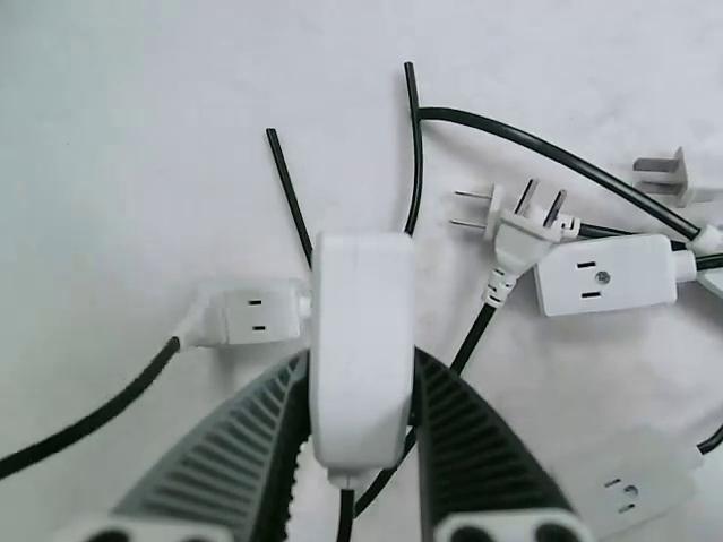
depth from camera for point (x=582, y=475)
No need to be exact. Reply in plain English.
Along the camera's viewing axis, point (x=582, y=475) is 21 cm out.
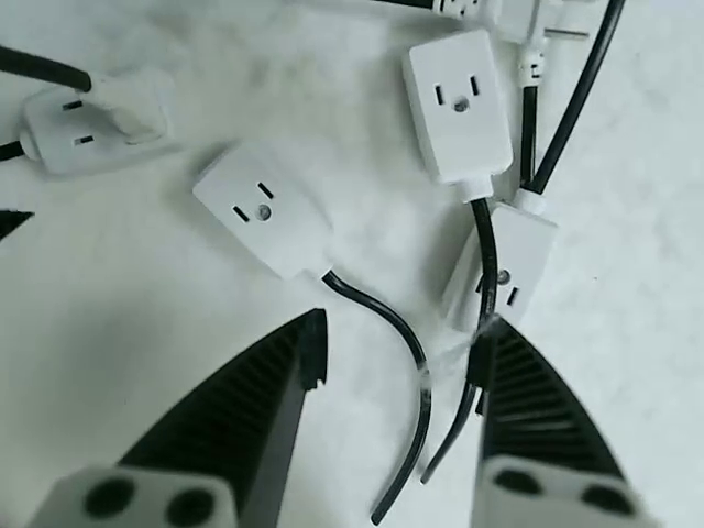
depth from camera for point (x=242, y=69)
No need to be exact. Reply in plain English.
Along the camera's viewing axis, point (x=242, y=69) is 19 cm out.
